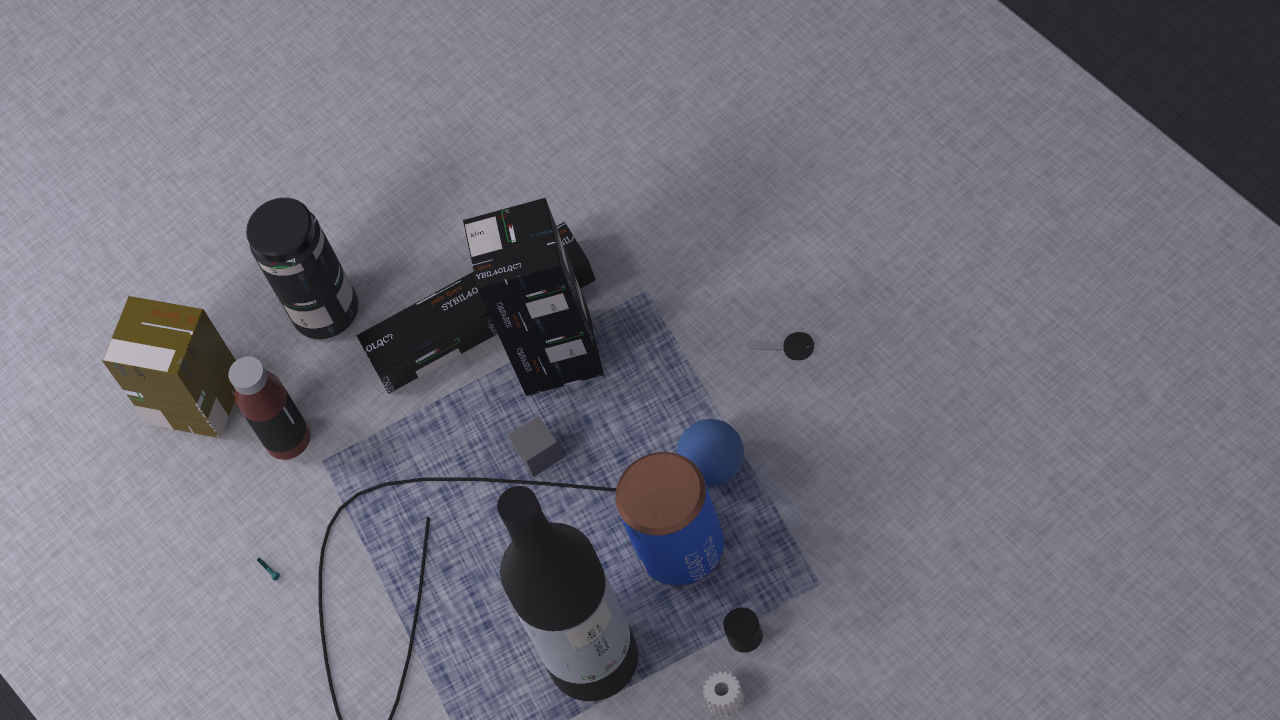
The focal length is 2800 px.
At what distance from the camera does the cube seen at [536, 446] appear? Tell me briefly.

Around 2.38 metres.

Quick check: width of the box seen at [533, 296]? Tell me briefly.

Around 0.08 metres, I'd say.

From this photo, how wide is the ball? Answer in a sentence.

It's about 0.05 metres across.

Report the depth value at the box seen at [533, 296]. Answer in a sentence.

The depth is 2.30 metres.

